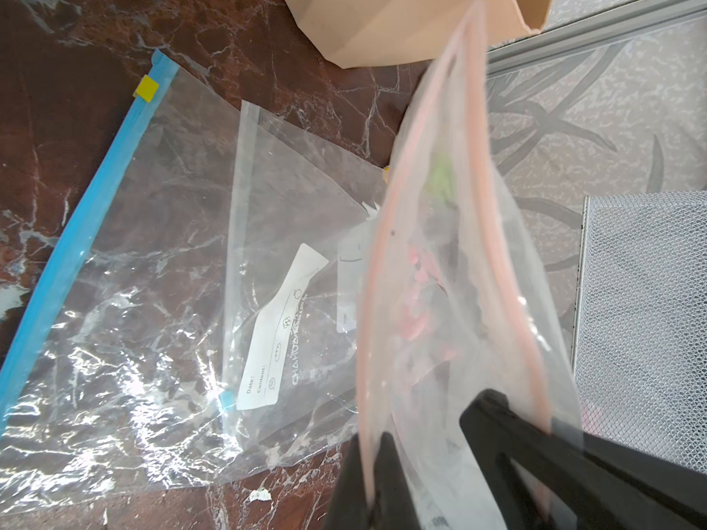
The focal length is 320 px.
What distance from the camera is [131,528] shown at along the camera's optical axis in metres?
0.226

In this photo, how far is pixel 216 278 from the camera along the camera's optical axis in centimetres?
25.5

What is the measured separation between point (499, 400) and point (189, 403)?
23.1cm

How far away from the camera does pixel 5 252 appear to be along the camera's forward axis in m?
0.177

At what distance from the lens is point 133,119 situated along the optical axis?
0.209m

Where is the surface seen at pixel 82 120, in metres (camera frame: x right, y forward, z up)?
(-0.156, 0.196, 0.079)

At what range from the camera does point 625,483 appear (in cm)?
8.3

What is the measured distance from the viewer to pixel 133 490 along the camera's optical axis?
226mm

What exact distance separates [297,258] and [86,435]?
0.606ft

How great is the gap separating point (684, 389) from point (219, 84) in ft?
2.167

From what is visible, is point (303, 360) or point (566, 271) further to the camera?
point (566, 271)

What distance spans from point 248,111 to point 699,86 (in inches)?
24.03

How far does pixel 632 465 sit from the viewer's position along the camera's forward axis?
8.7 cm

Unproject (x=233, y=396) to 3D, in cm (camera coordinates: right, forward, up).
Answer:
(-10.0, 27.3, -10.3)

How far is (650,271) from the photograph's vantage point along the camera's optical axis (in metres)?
0.450

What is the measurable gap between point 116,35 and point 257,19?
11.0cm

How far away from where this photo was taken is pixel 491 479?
0.109 metres

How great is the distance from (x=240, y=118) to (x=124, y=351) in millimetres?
177

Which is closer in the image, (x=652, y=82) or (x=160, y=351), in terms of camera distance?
(x=160, y=351)

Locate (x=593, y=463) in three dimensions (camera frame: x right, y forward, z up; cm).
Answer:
(7.0, 8.8, -5.4)

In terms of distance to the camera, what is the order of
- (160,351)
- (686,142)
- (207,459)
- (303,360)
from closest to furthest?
1. (160,351)
2. (207,459)
3. (303,360)
4. (686,142)

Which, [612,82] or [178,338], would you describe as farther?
[612,82]

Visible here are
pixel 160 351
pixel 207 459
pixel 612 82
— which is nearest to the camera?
pixel 160 351
